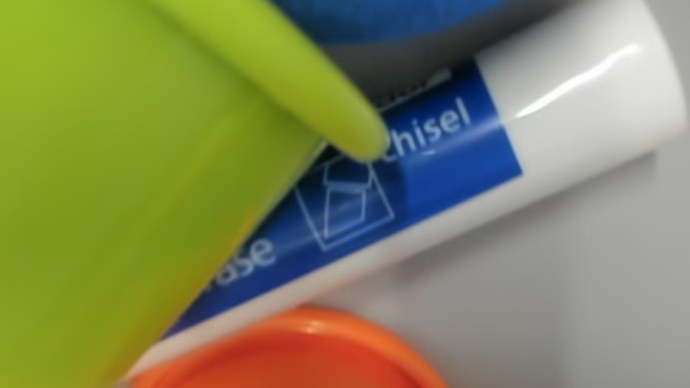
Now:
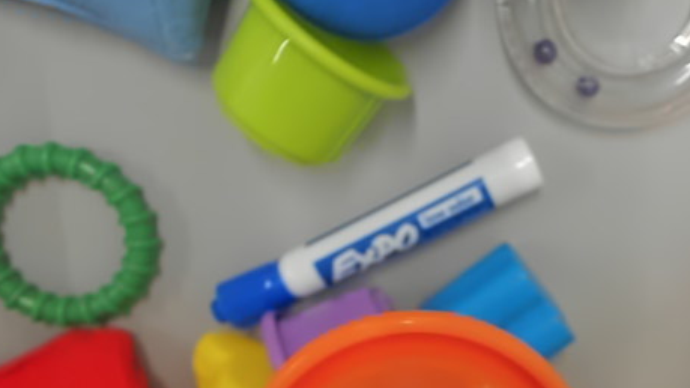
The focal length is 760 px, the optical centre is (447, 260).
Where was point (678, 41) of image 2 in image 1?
out of view
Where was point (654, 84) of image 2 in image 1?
out of view
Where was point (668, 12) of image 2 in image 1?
out of view
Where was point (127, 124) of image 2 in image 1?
out of view
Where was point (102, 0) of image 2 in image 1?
out of view
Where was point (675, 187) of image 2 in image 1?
out of view
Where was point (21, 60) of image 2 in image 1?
out of view
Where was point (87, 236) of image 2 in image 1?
out of view
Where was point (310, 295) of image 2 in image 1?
out of view
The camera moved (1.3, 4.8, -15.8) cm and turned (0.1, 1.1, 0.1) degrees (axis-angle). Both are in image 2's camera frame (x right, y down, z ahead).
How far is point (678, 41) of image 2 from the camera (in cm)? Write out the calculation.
Match in image 1: out of view, so can't triangulate
Estimated depth ≈ 25.1 cm
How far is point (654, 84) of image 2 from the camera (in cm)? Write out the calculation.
Match in image 1: out of view, so can't triangulate
Estimated depth ≈ 25.6 cm
